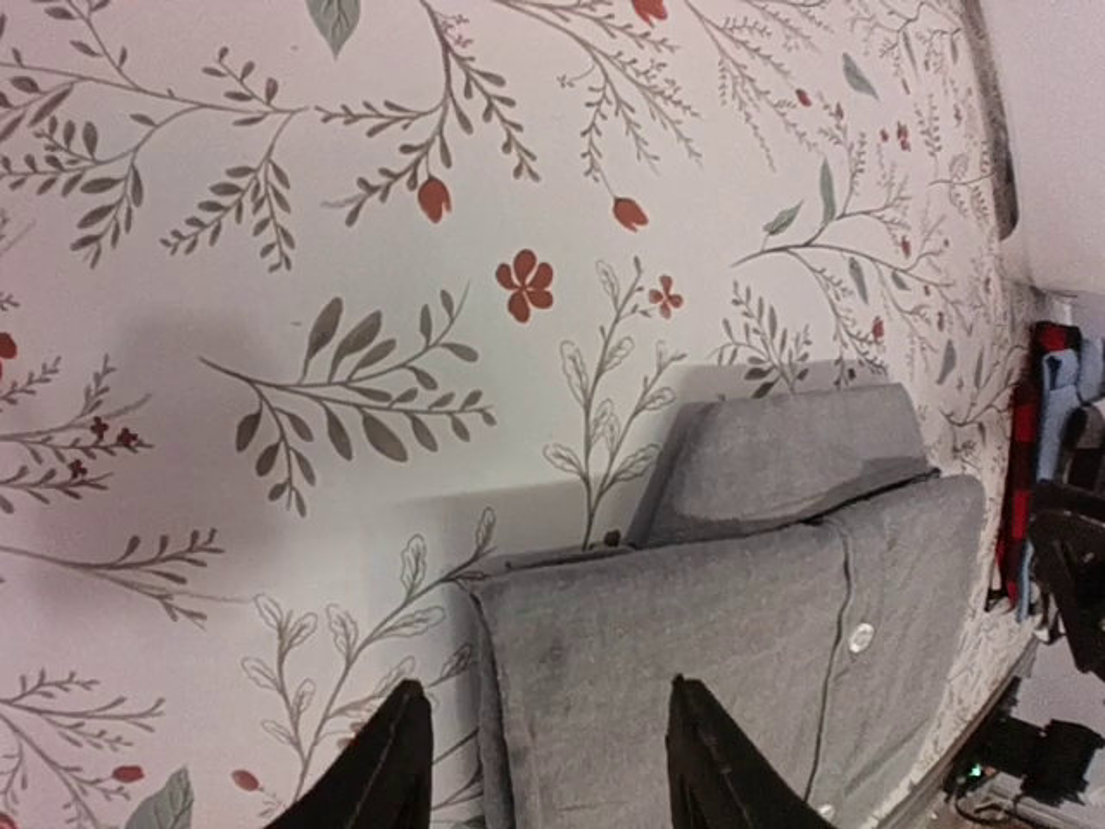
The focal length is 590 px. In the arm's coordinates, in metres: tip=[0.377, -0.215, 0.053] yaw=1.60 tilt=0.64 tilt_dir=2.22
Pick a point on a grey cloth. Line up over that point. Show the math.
Grey cloth: pixel (772, 461)
Going straight down, the gripper lands at: (475, 635)
Gap right in the picture ≈ 0.100 m
Gap up in the picture ≈ 0.027 m
Picture right, in the arm's axes = (cos(yaw), sin(yaw)) = (cos(1.60), sin(1.60)) = (-0.029, 1.000)
Picture up, in the arm's axes = (-sin(yaw), cos(yaw)) = (-1.000, -0.029)
Move = gap right * picture right + gap up * picture up = 0.100 * (-0.029, 1.000) + 0.027 * (-1.000, -0.029) = (-0.030, 0.099) m
Goal = tip + move = (0.377, -0.215) + (-0.030, 0.099) = (0.347, -0.116) m
Length of the move = sqrt((-0.030)^2 + 0.099^2) = 0.103 m
Lined up already (within 0.02 m)? 0.103 >= 0.02, so no
